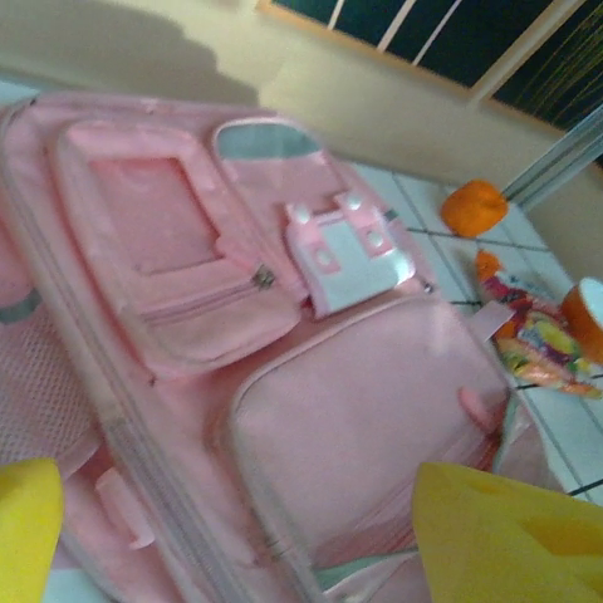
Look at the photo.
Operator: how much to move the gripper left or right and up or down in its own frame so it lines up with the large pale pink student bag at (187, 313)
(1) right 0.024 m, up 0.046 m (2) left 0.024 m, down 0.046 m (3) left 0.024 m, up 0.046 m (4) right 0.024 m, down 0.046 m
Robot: 2
